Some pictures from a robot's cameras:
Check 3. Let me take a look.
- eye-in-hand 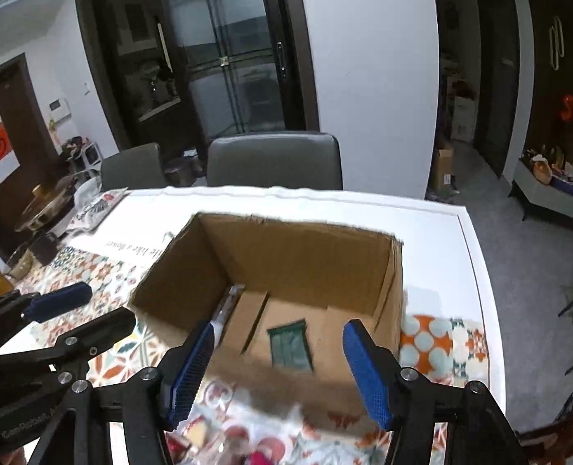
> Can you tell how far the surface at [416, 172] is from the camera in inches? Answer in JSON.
{"answer_in": 46.9}
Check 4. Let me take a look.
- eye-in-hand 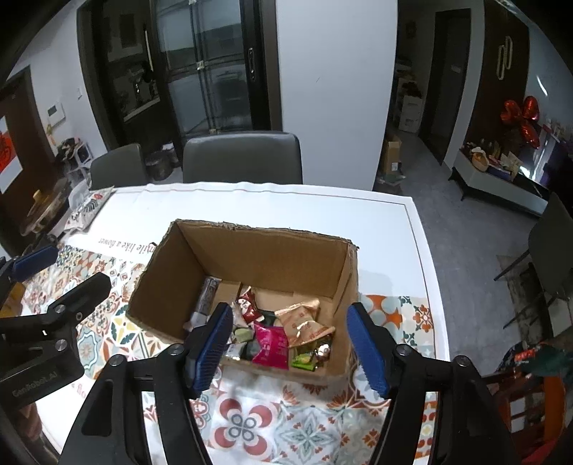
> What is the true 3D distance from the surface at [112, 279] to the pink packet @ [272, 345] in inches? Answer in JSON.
{"answer_in": 15.9}
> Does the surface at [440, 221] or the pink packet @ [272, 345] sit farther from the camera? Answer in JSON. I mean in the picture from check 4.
{"answer": "surface at [440, 221]"}
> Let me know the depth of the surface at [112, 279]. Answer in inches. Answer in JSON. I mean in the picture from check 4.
{"answer_in": 15.1}
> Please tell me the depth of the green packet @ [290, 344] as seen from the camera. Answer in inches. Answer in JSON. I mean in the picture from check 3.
{"answer_in": 11.5}
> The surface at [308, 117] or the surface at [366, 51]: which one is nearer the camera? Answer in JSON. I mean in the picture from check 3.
{"answer": "surface at [366, 51]"}
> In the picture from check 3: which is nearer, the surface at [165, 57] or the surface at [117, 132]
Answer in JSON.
{"answer": "surface at [117, 132]"}
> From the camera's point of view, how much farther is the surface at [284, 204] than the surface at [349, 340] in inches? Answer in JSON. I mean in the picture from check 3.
{"answer_in": 17.6}
